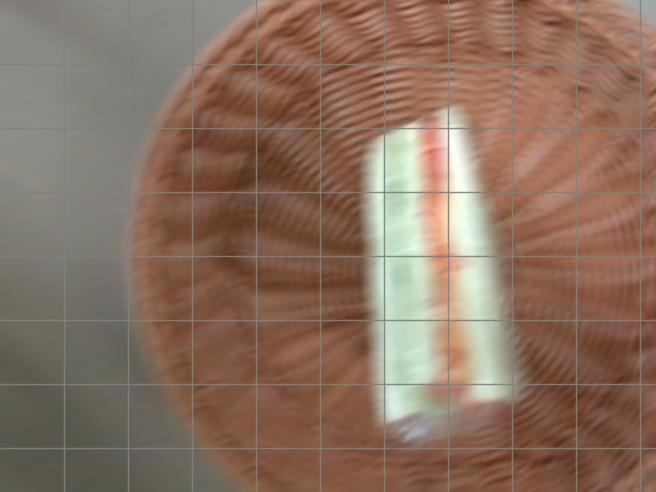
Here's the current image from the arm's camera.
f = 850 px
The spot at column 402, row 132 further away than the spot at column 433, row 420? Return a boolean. True
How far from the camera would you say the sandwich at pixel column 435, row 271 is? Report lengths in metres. Estimated at 0.355 meters.
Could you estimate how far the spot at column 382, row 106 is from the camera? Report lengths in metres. The depth is 0.425 meters.
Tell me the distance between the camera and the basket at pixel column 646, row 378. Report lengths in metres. The camera is 0.407 meters from the basket at pixel column 646, row 378.
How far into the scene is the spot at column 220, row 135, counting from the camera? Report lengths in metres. About 0.424 meters from the camera.
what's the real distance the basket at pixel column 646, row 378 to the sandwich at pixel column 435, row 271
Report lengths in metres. Somewhere around 0.137 meters.
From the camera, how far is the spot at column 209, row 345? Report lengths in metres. It's 0.450 meters away.
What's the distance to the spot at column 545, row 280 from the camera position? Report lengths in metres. Maybe 0.416 meters.
